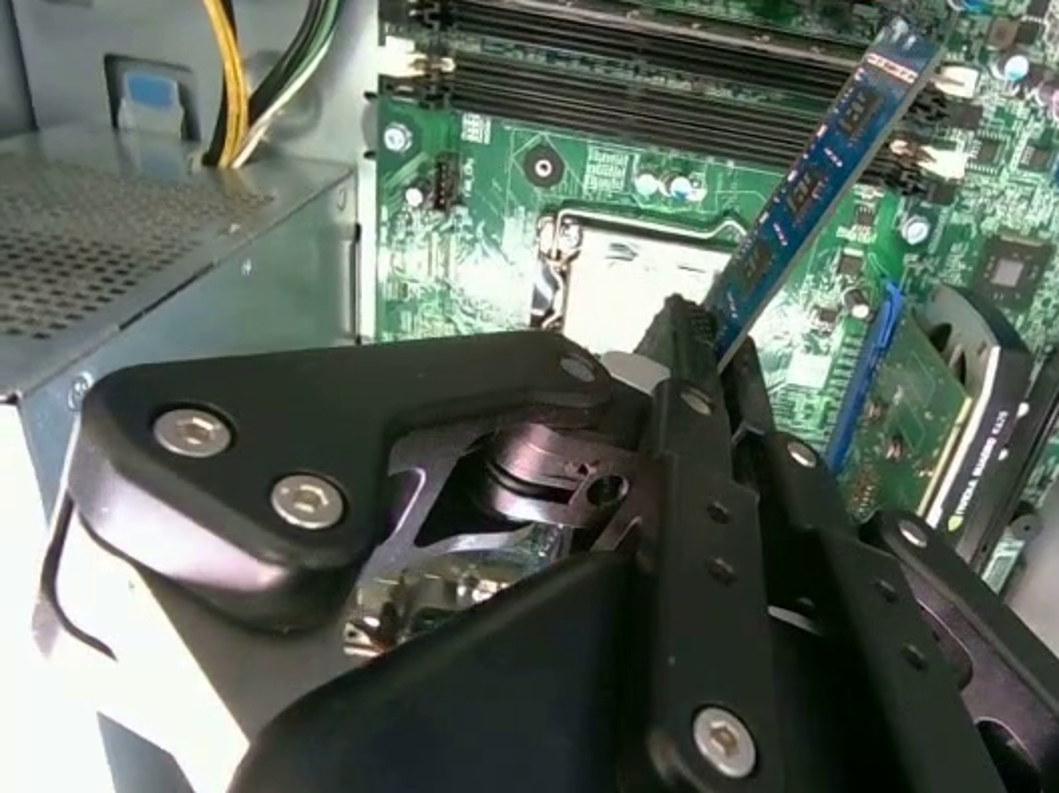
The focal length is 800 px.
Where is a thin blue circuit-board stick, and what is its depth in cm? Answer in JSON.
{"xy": [899, 61], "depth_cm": 13.5}
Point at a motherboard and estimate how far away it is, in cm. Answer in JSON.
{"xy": [599, 95], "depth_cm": 22.4}
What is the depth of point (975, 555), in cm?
29.2
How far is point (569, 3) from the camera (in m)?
0.201
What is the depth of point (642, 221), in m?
0.242
